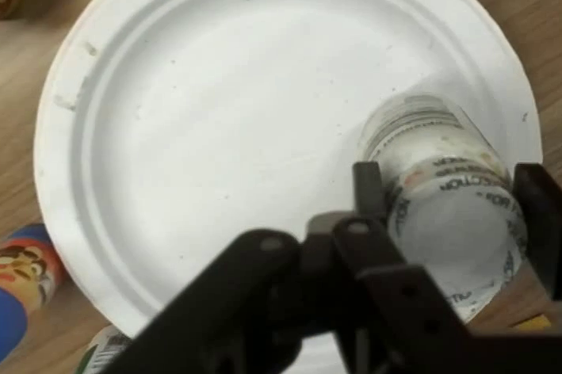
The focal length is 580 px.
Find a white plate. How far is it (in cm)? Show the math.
Location: (283, 19)
Edge pixels: (36, 188), (475, 0)
Size in the image = √((475 - 36)² + (188 - 0)²) = 478 px
Real size ≈ 19.8 cm
Distance from the camera = focal length · real size / size in the image = 580 · 19.8 / 478 = 24.0 cm
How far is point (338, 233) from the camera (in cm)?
12.5
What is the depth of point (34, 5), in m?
0.246
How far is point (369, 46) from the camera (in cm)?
25.6
